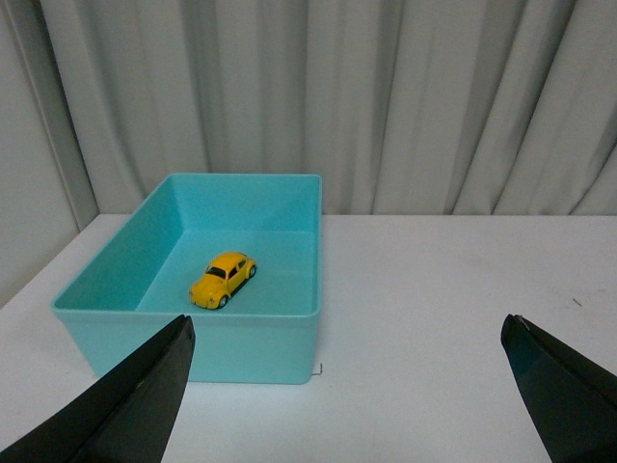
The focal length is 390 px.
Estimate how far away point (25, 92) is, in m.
0.521
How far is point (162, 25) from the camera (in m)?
0.482
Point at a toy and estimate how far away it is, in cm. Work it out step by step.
Location: (229, 270)
Edges: (197, 305), (245, 255)
Size in pixels = √((245 − 197)² + (305 − 255)²) = 69 px
Real size ≈ 8.7 cm
Distance = focal length × real size ÷ size in pixels = 390 × 8.7 ÷ 69 = 49.2 cm
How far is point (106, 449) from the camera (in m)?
0.065
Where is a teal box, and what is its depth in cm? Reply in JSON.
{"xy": [198, 216], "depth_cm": 61.5}
